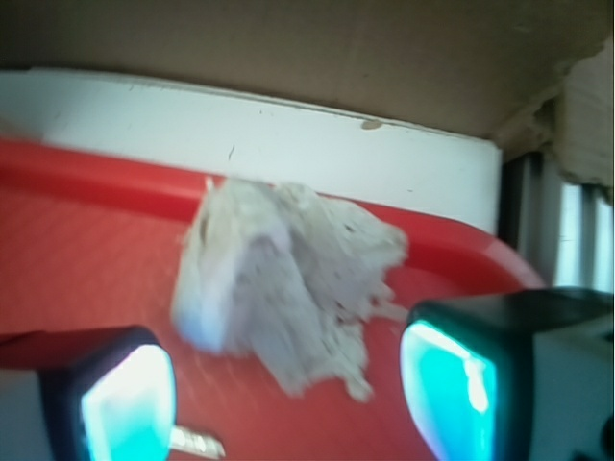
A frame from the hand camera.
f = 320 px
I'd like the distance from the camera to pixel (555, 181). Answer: 0.118 m
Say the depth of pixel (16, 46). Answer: 0.118 m
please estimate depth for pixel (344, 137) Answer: 0.133 m
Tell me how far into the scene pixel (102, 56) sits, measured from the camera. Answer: 0.121 m
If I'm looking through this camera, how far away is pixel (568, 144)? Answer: 0.113 m
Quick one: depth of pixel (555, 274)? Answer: 0.114 m
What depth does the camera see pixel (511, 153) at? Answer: 0.132 m
